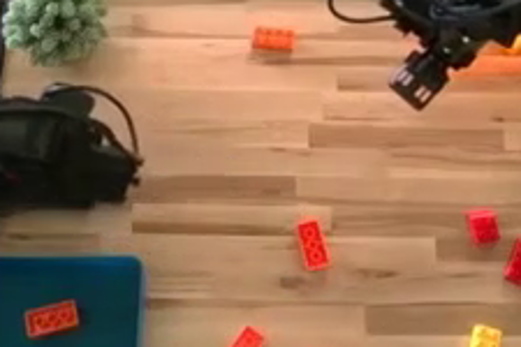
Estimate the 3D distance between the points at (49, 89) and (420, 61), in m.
0.461
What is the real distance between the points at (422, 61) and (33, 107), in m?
0.480
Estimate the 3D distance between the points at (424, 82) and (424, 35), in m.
0.057
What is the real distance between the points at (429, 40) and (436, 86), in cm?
5.8
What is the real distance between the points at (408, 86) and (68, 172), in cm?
41.6
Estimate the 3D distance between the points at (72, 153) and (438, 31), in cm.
44.4
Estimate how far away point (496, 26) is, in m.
0.763
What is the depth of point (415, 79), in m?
0.910
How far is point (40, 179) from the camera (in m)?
0.748
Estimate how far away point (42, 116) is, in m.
0.751
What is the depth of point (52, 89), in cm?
88.9
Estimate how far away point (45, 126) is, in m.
0.748
